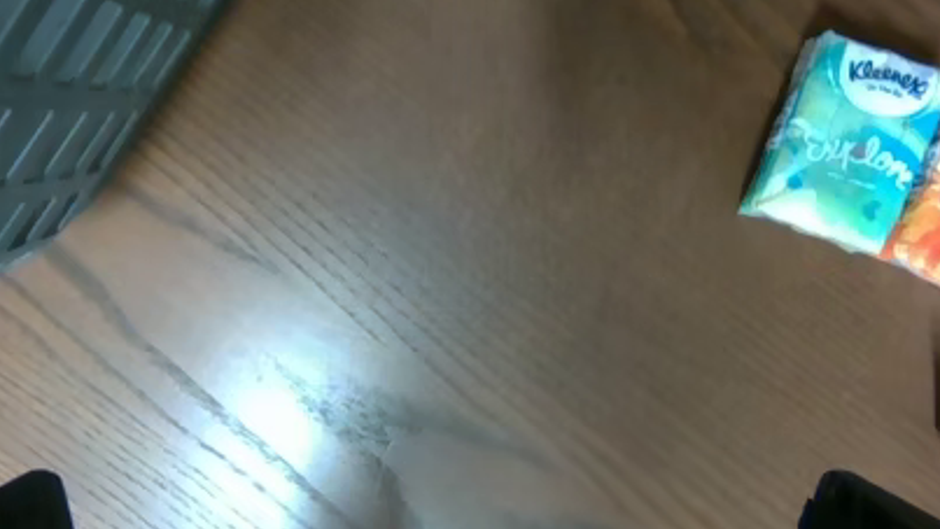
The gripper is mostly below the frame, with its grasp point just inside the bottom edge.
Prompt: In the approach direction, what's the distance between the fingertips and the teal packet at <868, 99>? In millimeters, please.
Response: 208 mm

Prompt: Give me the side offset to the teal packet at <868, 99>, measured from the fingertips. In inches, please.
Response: Right by 6 in

